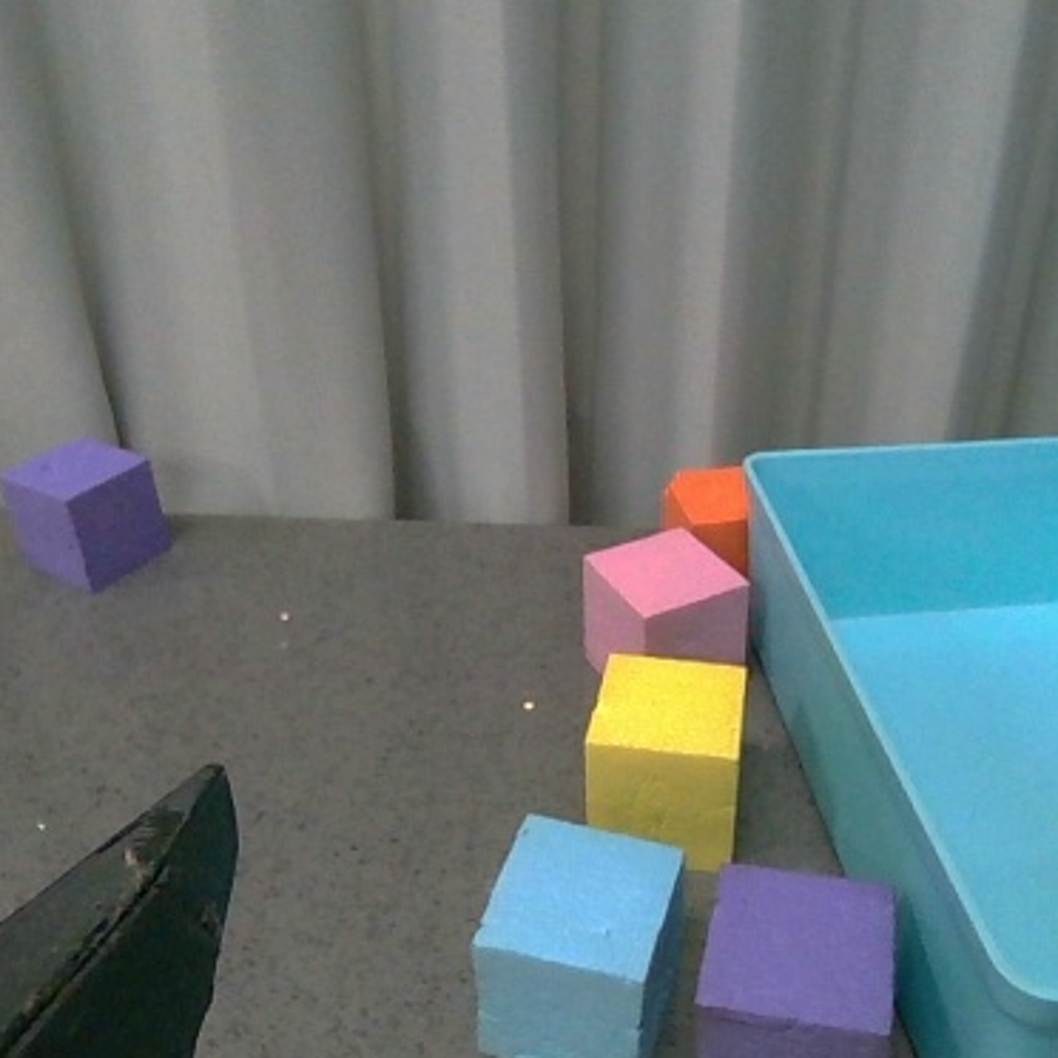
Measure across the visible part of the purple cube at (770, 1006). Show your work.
Actual size ~ 5.8 cm
Endpoints: (695, 1003), (891, 1013)
Apparent size = sqrt((891 - 695)**2 + (1013 - 1003)**2) = 196 px
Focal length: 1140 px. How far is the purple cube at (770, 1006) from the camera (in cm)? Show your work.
Depth = focal length * actual size / apparent size = 1140 * 5.8 / 196 = 33.7 cm
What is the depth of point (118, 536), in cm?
64.7
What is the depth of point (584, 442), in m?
0.73
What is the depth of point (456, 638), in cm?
60.1
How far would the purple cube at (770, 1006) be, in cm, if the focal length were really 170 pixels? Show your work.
Depth = focal length * actual size / apparent size = 170 * 5.8 / 196 = 5.0 cm
